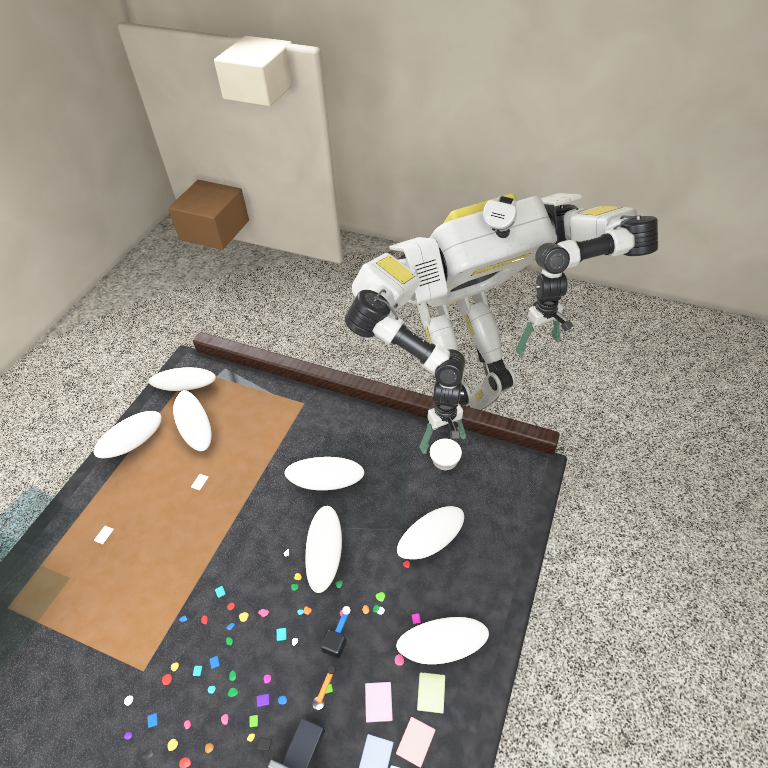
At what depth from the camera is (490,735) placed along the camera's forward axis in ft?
4.99

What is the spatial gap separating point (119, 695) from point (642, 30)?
318.6 cm

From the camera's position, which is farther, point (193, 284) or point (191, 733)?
point (193, 284)

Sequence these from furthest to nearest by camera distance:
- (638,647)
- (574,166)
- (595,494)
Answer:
1. (574,166)
2. (595,494)
3. (638,647)

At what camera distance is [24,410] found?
3.23 metres

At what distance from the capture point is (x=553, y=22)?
2.78 m

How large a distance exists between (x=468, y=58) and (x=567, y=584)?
2.53m

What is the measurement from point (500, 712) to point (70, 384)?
9.263 ft

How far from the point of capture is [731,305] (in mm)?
3488

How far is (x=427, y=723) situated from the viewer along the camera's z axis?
1.54 metres

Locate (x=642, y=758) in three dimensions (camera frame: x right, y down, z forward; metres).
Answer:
(0.902, 1.307, 2.123)

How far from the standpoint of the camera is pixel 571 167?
127.78 inches

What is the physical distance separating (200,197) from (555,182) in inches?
77.59

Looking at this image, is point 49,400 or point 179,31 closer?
point 179,31

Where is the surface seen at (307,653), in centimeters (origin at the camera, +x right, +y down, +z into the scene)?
(-20.8, 73.4, 165.8)

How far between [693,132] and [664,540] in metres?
1.91

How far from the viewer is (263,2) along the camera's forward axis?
10.544 feet

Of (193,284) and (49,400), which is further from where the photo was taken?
(193,284)

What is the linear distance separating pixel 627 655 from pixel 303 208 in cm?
266.6

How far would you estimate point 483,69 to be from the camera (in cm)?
304.6

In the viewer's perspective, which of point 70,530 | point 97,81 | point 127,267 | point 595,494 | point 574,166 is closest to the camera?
point 70,530

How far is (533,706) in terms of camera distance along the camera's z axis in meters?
2.24

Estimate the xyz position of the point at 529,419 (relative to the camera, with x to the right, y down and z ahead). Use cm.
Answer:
(73.7, 18.0, 308.0)
